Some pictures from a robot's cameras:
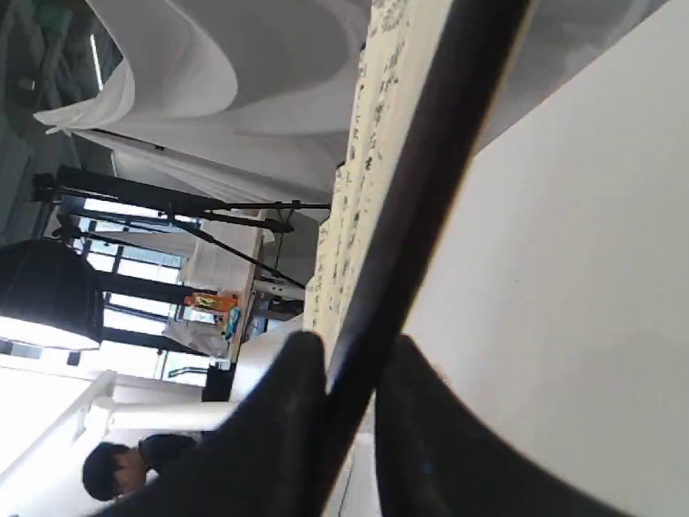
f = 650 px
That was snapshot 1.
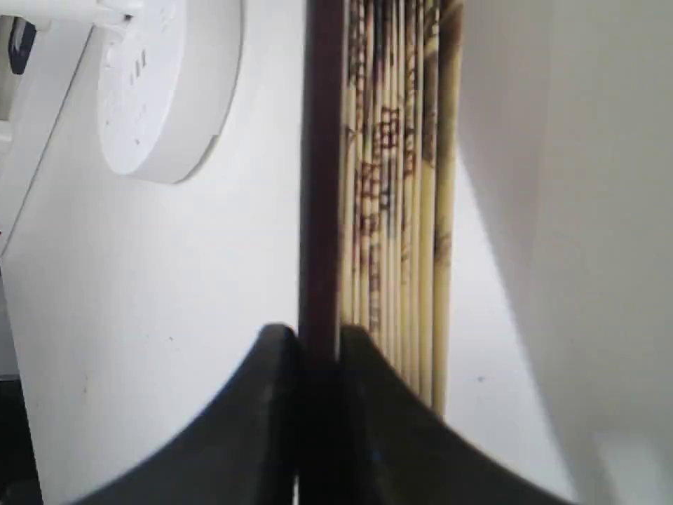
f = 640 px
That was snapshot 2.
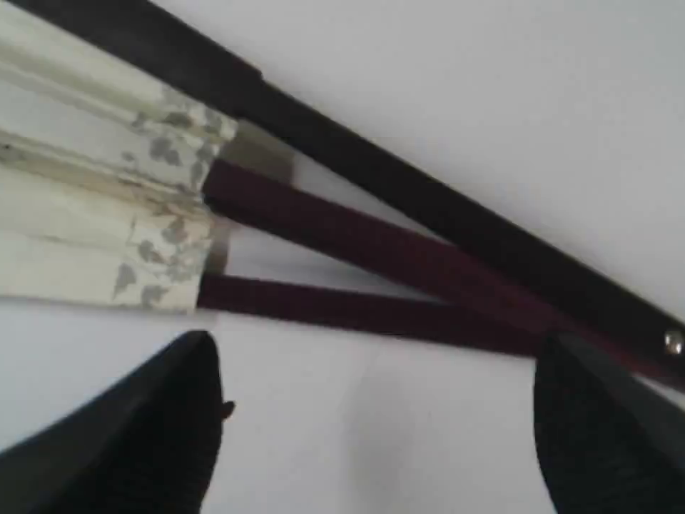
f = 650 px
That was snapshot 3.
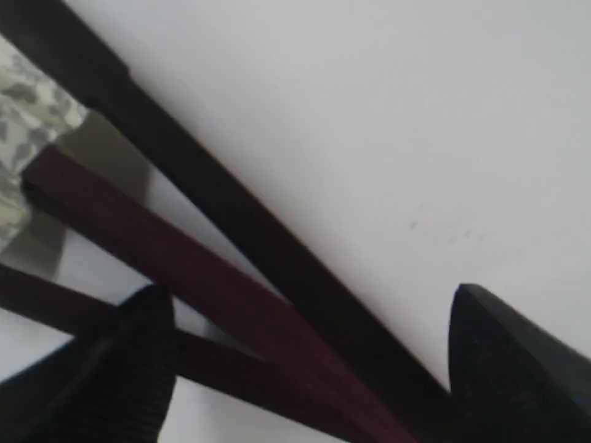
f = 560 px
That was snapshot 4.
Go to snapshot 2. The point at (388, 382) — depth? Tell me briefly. About 0.09 m from the camera.
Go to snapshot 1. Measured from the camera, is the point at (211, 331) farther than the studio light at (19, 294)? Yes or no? No.
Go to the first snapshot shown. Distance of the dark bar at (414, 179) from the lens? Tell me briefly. 0.09 m from the camera.
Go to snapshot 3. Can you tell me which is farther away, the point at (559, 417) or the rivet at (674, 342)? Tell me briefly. The rivet at (674, 342), by depth.
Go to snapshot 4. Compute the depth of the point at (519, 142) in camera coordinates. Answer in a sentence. The camera is 0.14 m from the point at (519, 142).
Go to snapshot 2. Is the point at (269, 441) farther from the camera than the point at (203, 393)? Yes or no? No.
